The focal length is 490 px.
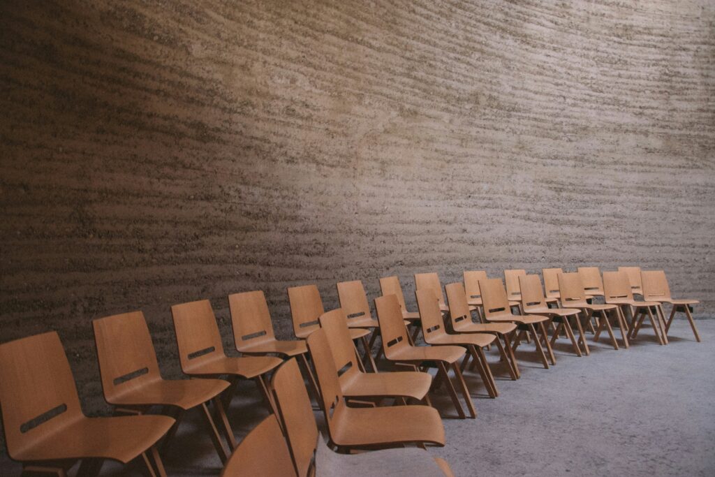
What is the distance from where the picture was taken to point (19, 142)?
3473 mm

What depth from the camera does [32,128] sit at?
3541 mm

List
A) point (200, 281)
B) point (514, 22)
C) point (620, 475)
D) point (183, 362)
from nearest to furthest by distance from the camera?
point (620, 475)
point (183, 362)
point (200, 281)
point (514, 22)

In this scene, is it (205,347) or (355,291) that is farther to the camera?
(355,291)

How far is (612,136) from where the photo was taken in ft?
27.1

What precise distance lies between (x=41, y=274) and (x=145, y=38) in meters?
2.14

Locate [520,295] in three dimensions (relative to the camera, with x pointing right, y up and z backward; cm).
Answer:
(208, -72, -632)

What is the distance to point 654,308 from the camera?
7.28 metres

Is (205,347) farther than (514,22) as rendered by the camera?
No

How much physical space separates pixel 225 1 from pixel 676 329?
7652 millimetres

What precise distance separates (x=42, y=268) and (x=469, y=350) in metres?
3.42

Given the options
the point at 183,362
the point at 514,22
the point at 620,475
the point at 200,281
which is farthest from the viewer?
the point at 514,22

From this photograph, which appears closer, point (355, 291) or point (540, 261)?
point (355, 291)

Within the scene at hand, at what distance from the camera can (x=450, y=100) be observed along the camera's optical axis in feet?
23.3

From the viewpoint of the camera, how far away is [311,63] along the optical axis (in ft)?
18.5

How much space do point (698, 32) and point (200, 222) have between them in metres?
9.05

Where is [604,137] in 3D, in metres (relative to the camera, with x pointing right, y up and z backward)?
(4.10, 1.67, -8.23)

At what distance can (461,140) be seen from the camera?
7164 mm

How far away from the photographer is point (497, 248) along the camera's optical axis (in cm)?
738

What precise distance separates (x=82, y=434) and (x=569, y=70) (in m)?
8.36

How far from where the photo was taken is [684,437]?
10.6 ft

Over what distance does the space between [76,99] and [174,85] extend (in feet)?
2.92

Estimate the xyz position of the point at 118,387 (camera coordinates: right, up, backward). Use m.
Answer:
(-1.34, -0.83, -2.77)
